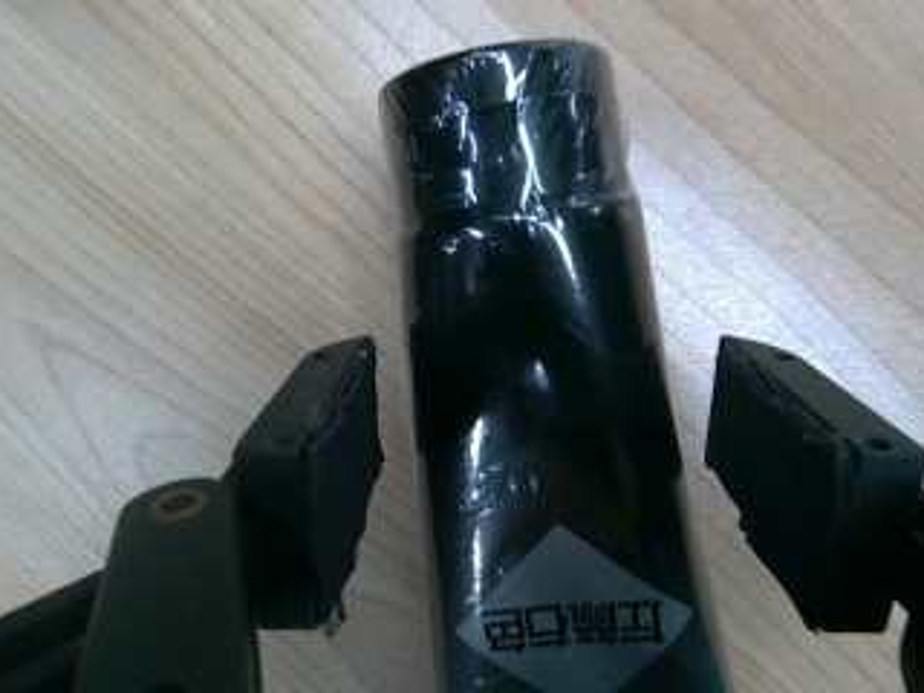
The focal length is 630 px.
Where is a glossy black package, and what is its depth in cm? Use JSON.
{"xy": [573, 607], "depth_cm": 9.4}
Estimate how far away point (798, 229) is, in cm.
12.3
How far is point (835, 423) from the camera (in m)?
0.071
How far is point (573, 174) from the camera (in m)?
0.093
